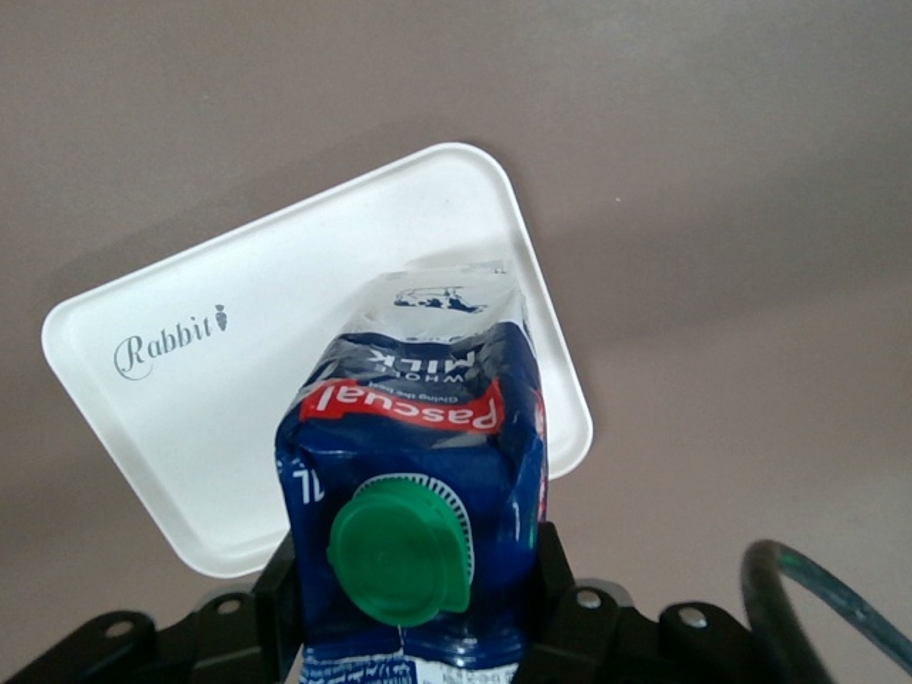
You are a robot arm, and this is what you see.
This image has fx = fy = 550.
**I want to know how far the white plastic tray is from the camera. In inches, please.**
14 in

